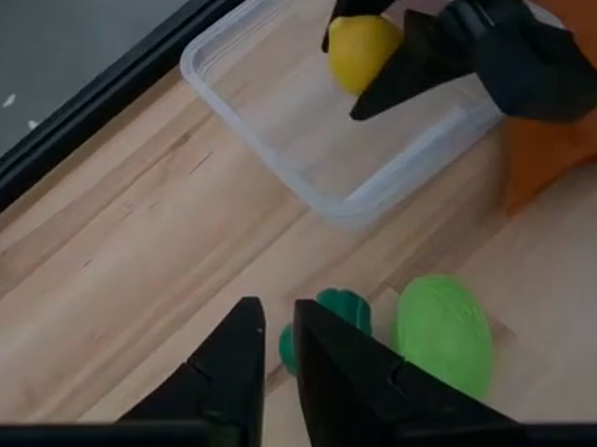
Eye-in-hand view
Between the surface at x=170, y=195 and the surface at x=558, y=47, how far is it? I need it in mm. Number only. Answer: 248
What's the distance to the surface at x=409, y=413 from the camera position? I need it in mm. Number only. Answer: 62
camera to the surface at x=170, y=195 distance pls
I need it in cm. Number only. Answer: 35.9
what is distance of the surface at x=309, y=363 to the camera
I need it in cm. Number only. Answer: 9.2
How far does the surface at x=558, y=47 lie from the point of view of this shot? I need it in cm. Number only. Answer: 21.0
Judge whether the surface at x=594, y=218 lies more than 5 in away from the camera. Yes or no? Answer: Yes.
